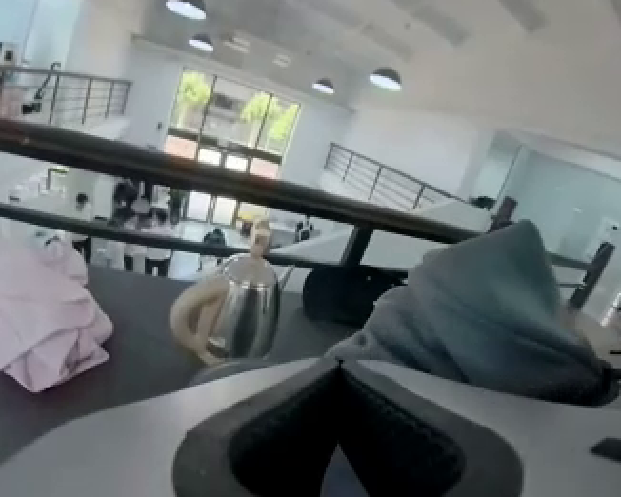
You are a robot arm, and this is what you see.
Which is the closer of the two, pixel (113, 381) or pixel (147, 138)? Tell me briefly.
=> Pixel (113, 381) is closest.
camera to pixel (456, 48) distance pls
Tell me briefly.
=> Somewhere near 3.95 m.
Distance from camera to pixel (208, 111): does it exceed 10 m?
=> no
Pixel (98, 33) nearer to the lens than pixel (589, 120)?
=> no
